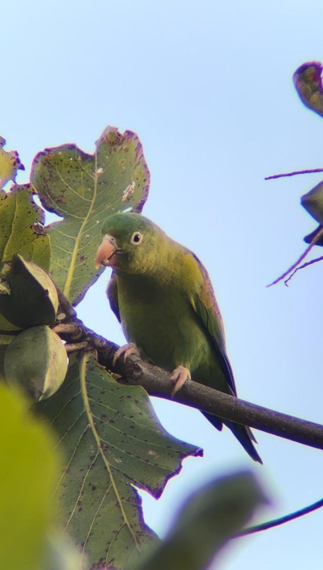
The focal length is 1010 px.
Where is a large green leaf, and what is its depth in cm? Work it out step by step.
Position in the image: (87, 200)
Opposite edges: (60, 286), (111, 128)
Size in pixels = √((111 − 60)² + (286 − 128)²) = 166 px
Physical size ≈ 10.5 cm
Distance = focal length × physical size ÷ size in pixels = 1010 × 10.5 ÷ 166 = 63.9 cm
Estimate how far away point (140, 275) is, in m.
0.853
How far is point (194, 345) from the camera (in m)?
0.859
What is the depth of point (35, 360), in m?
0.524
